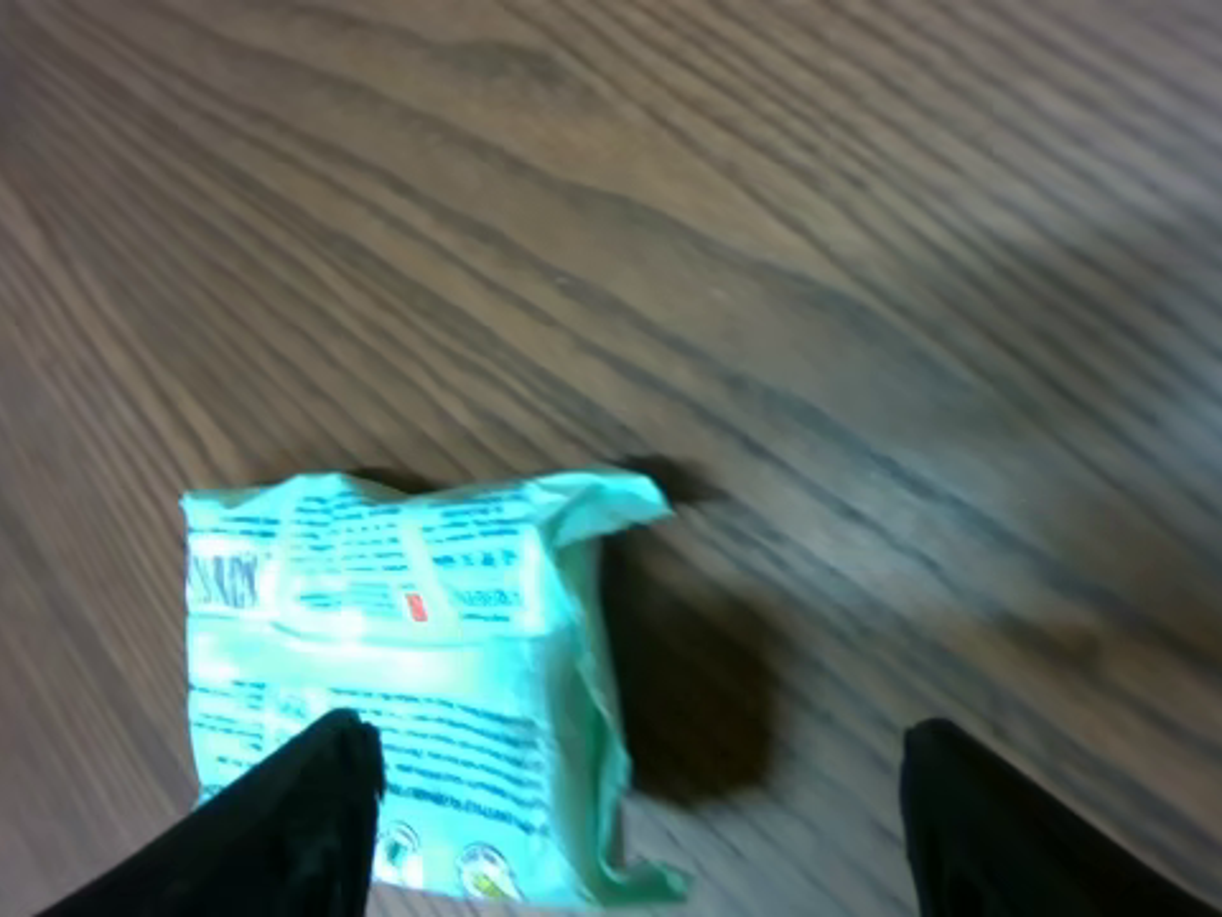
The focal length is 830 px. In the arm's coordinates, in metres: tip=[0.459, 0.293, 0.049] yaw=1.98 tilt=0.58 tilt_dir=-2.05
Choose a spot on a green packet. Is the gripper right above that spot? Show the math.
Green packet: at (388, 602)
Going straight down, the gripper lands at: (775, 658)
Gap right in the picture ≈ -0.066 m
Gap up in the picture ≈ 0.008 m
Picture right, in the arm's axes = (cos(yaw), sin(yaw)) = (cos(1.98), sin(1.98)) = (-0.398, 0.917)
Picture up, in the arm's axes = (-sin(yaw), cos(yaw)) = (-0.917, -0.398)
Move = gap right × picture right + gap up × picture up = -0.066 × (-0.398, 0.917) + 0.008 × (-0.917, -0.398) = (0.019, -0.064) m
Goal = tip + move = (0.459, 0.293) + (0.019, -0.064) = (0.478, 0.229) m
Length of the move = √(0.019² + (-0.064)²) = 0.067 m
Lined up (within 0.02 m)? 0.067 ≥ 0.02, so no
